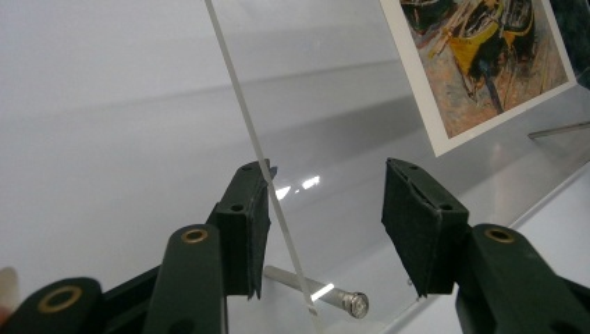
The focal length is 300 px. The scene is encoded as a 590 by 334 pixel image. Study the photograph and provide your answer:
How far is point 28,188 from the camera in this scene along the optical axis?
0.154 metres

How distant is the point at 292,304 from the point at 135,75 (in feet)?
0.644

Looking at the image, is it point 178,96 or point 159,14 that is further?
point 159,14

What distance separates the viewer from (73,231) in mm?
146

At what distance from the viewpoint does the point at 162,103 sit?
21.3 cm

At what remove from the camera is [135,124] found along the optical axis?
0.196 meters

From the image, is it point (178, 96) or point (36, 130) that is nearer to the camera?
point (36, 130)

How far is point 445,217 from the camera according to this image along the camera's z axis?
0.072 meters

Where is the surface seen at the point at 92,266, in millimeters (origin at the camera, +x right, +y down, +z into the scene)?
(-94, 46, 138)

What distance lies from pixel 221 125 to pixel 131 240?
0.096 meters

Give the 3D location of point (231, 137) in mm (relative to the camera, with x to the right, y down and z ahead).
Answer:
(-44, -21, 208)

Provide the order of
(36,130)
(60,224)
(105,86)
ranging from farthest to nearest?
(105,86) → (36,130) → (60,224)

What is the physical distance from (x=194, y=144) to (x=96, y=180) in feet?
0.191

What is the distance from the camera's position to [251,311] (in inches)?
5.64

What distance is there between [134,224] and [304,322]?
3.85 inches

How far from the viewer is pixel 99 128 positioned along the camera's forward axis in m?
0.187

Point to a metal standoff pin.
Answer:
(327, 295)

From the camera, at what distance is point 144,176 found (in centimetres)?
17.4
